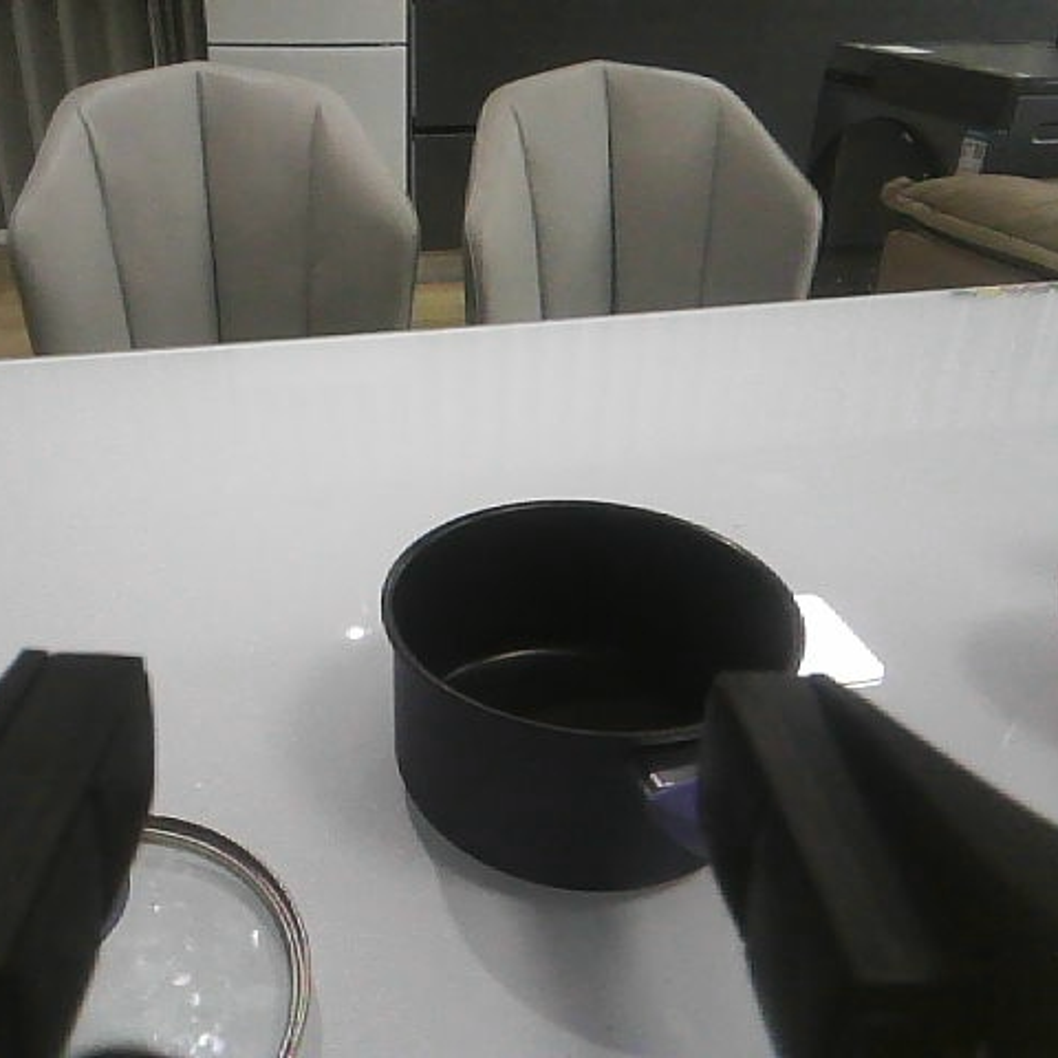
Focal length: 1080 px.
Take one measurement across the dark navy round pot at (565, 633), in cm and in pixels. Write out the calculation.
True size ≈ 17.6 cm
Edges: (477, 858), (646, 509)
Size in the image = sqrt((646 - 477)^2 + (858 - 509)^2) = 388 px
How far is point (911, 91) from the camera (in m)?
2.13
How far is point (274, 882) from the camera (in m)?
0.42
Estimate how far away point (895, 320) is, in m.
1.02
